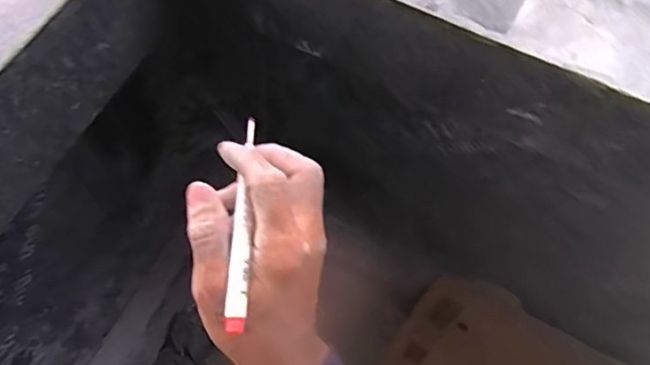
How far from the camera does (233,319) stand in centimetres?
26.3

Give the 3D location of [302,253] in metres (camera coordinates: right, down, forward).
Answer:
(-0.012, 0.039, 0.275)

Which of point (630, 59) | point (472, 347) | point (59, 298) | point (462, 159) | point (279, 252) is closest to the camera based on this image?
point (279, 252)

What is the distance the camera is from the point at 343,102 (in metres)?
0.767

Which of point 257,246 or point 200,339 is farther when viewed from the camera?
point 200,339

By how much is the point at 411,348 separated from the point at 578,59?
3.326 feet

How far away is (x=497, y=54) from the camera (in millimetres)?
520

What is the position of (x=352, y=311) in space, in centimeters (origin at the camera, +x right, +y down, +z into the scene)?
(7.0, 33.4, 130.7)

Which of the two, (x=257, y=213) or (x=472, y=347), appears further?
(x=472, y=347)

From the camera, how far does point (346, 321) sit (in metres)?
1.321

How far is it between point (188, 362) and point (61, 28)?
1.043m

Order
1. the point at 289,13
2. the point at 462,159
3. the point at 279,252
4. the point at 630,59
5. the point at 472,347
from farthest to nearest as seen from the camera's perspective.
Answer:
the point at 472,347 → the point at 462,159 → the point at 289,13 → the point at 630,59 → the point at 279,252

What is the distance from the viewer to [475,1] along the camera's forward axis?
0.518 m

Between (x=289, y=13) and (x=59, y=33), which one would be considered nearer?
(x=59, y=33)

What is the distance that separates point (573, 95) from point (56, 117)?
55.4 cm

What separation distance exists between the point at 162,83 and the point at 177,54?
62 millimetres

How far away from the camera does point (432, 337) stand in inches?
52.24

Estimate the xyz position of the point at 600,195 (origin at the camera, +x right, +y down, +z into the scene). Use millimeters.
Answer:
(358, 17, 662)

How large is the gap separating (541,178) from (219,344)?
55.6cm

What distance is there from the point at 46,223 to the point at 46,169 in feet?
0.621

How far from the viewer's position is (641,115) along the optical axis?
19.27 inches

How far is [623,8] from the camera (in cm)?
52.4

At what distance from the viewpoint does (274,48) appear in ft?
2.492
